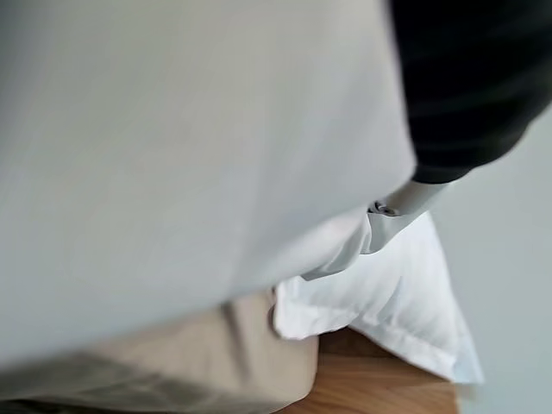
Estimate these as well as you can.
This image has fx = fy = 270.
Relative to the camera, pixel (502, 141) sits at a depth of 9.3 centimetres.
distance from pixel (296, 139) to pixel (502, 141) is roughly 7.1 centimetres
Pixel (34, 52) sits 6.9 centimetres from the camera.
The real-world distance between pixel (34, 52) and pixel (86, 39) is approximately 1.3 centimetres.
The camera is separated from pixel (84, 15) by 6.9 centimetres.
